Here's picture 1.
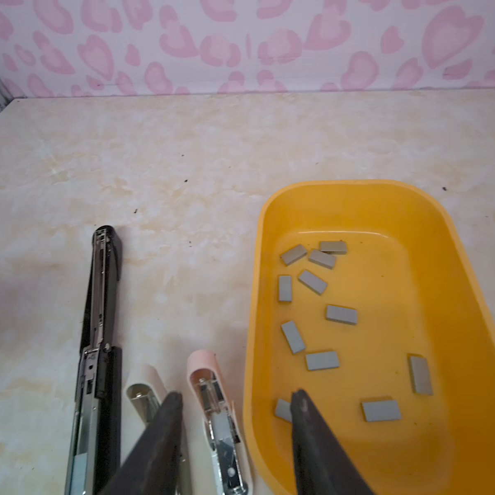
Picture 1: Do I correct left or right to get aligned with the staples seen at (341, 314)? Confirmed: right.
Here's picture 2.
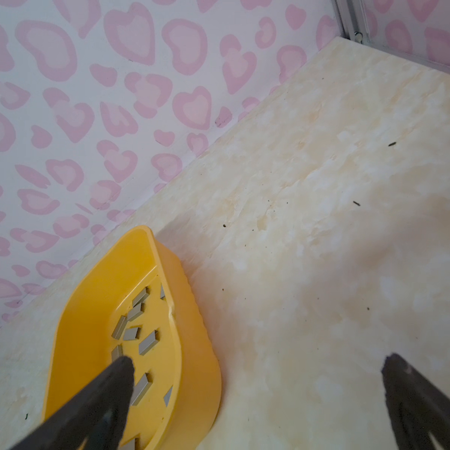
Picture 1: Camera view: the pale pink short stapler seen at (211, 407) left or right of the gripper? Left, that's it.
